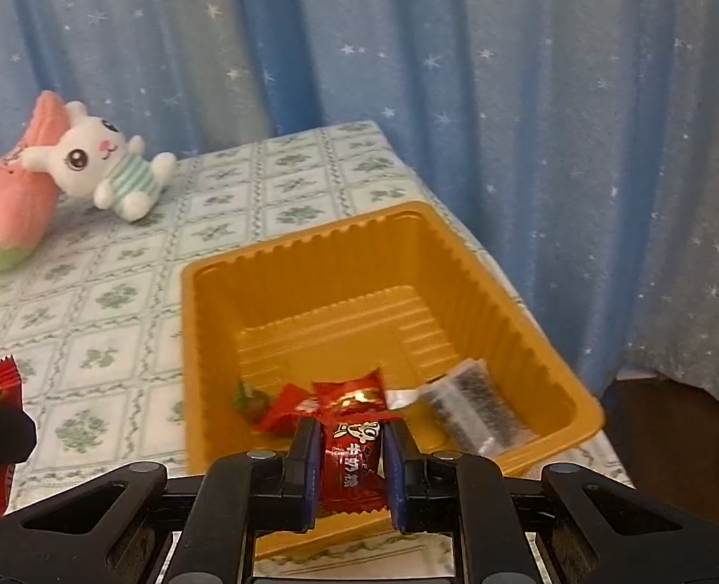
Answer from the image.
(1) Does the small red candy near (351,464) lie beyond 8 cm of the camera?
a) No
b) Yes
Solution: b)
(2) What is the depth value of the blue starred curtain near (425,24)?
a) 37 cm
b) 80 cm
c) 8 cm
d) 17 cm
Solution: b)
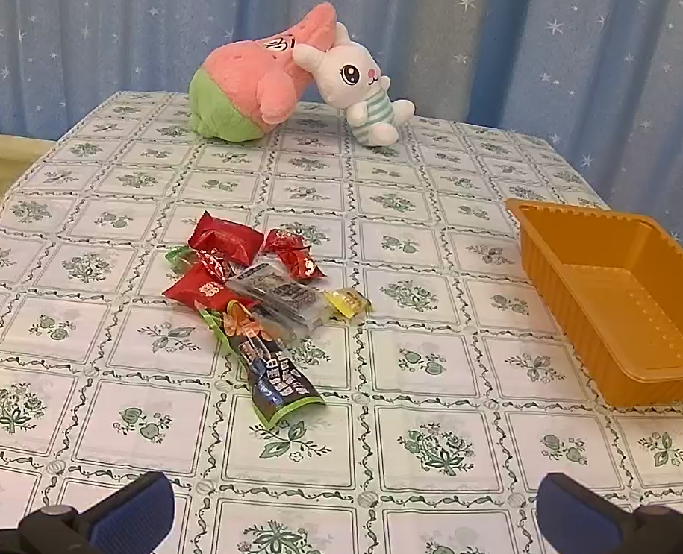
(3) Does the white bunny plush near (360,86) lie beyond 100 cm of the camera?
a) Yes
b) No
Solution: b)
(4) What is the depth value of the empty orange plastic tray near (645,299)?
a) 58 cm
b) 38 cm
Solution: a)
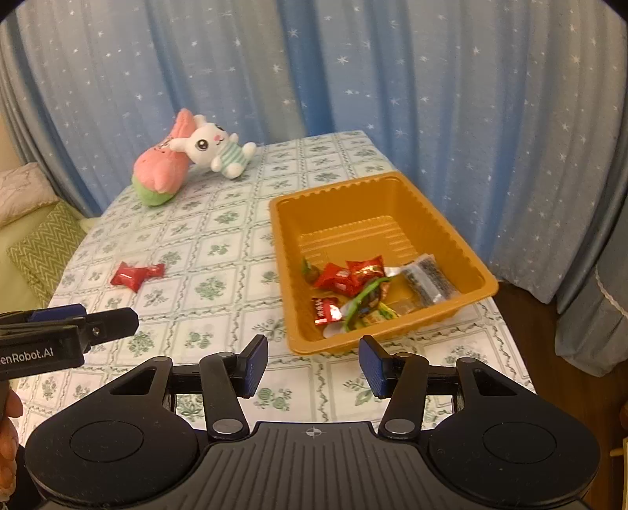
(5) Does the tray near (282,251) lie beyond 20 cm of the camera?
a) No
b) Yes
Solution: b)
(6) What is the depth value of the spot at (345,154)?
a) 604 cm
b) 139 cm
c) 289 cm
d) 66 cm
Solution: d)
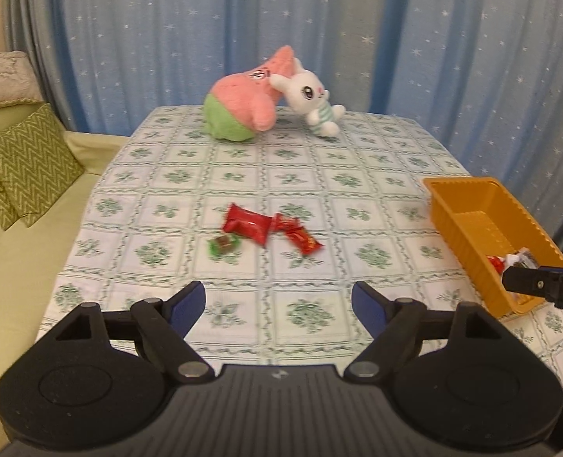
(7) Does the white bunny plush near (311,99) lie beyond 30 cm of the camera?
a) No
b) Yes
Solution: b)
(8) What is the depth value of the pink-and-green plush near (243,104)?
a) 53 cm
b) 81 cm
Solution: a)
